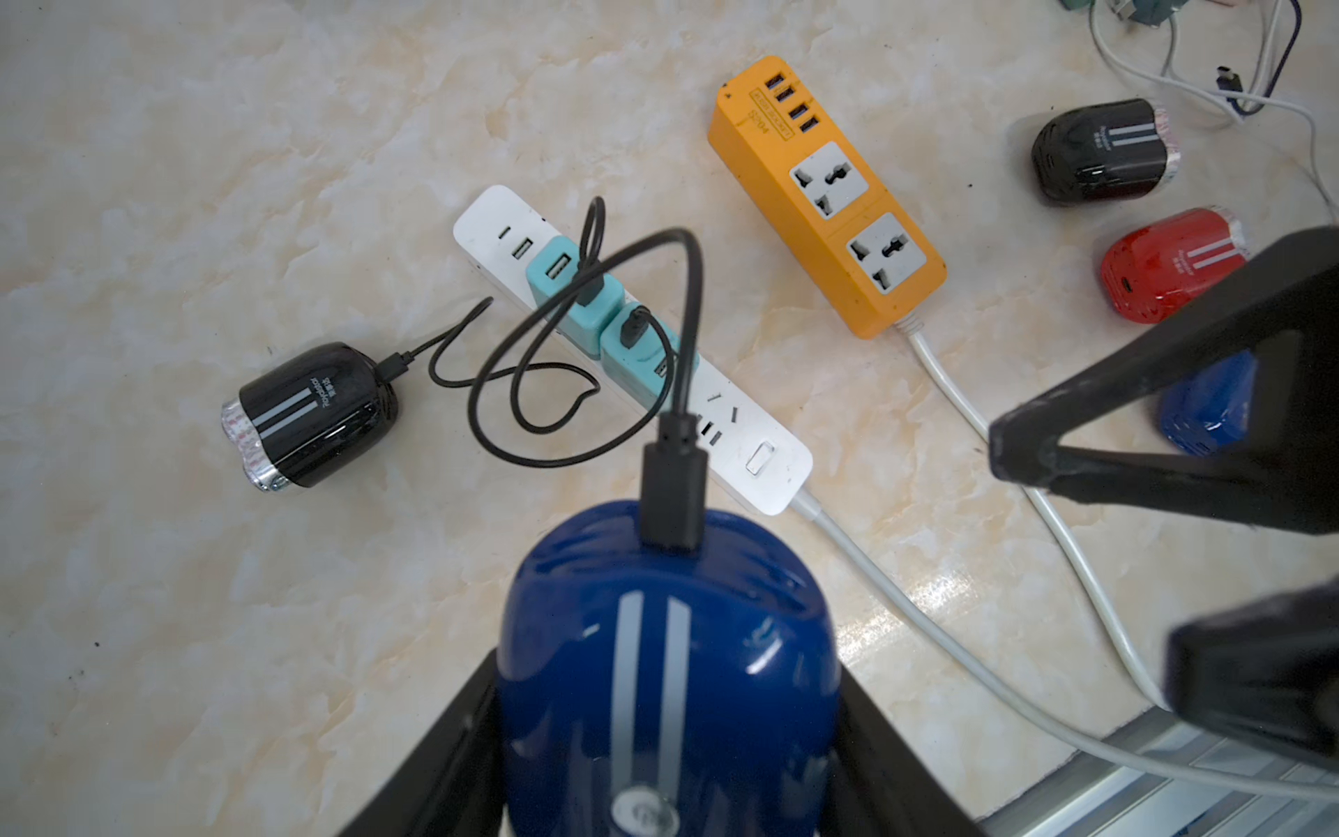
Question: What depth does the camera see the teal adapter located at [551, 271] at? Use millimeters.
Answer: I'd estimate 205 mm.

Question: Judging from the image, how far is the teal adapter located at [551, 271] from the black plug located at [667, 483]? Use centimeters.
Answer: The distance is about 15.8 cm.

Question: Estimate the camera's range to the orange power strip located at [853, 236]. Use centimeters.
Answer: Roughly 25.5 cm from the viewpoint.

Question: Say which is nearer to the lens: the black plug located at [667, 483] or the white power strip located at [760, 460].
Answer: The black plug is in front.

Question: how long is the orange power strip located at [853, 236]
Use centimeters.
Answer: It measures roughly 15.7 cm.

